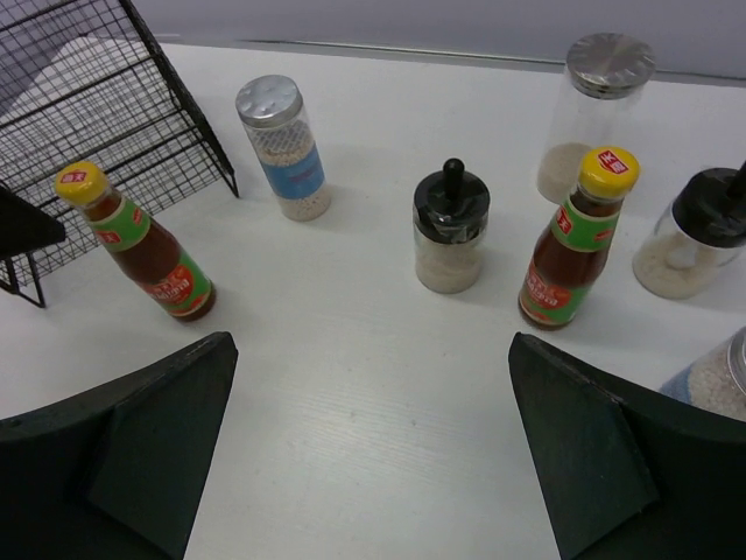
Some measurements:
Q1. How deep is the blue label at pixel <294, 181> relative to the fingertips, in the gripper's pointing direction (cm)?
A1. 28.8 centimeters ahead.

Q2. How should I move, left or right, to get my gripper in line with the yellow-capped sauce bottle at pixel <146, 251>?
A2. For the yellow-capped sauce bottle at pixel <146, 251>, it's left.

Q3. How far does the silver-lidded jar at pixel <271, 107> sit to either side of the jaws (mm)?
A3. Roughly 86 millimeters to the left.

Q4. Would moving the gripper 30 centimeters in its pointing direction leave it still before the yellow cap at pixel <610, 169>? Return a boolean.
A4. False

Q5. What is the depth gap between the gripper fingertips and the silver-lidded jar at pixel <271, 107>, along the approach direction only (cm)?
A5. 28.3 centimeters along the approach axis.

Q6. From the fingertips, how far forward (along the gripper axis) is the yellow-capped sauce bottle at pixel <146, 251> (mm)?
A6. 177 millimeters more.

